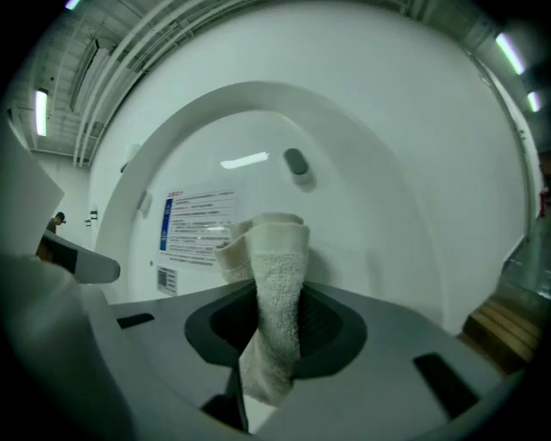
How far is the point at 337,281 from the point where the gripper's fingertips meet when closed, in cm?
6.4

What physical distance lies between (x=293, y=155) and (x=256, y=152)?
2.11 inches

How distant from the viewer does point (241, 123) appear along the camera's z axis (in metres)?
0.17

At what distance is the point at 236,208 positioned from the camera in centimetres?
14.4

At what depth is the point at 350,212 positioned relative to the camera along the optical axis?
0.12 m

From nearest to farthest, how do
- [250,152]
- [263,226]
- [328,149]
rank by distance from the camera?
[263,226] < [328,149] < [250,152]

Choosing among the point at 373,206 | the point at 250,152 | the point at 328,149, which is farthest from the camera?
the point at 250,152

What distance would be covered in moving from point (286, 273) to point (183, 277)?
14.5cm

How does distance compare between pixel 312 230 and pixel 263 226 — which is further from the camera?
pixel 312 230

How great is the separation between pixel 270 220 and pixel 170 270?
16.7 cm

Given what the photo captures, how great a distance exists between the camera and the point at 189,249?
5.75 inches

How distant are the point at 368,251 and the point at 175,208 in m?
0.25

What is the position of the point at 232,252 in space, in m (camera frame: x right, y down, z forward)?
(-0.038, 0.030, 0.108)

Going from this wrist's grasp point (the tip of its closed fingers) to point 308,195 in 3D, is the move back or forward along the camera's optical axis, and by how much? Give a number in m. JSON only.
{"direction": "forward", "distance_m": 0.024}

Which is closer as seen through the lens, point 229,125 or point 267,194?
point 267,194

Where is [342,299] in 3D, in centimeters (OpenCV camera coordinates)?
(4.0, 4.9, 6.7)

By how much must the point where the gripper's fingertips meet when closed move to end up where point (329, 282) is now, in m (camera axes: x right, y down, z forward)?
(0.056, 0.007, 0.004)

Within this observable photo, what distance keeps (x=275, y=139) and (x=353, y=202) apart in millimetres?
122

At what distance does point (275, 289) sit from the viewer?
82mm

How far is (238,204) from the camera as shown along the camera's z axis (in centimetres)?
14.5

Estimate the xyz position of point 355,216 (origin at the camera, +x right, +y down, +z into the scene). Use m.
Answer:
(0.078, -0.002, 0.118)

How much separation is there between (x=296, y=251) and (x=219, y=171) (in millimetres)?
144

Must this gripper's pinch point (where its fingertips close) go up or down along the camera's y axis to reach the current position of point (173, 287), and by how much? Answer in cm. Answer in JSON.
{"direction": "down", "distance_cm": 4.2}

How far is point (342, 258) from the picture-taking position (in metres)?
0.11

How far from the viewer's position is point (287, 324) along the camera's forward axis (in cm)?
8.0

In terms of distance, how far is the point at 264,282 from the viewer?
8.4cm

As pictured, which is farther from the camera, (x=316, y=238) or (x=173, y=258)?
(x=173, y=258)
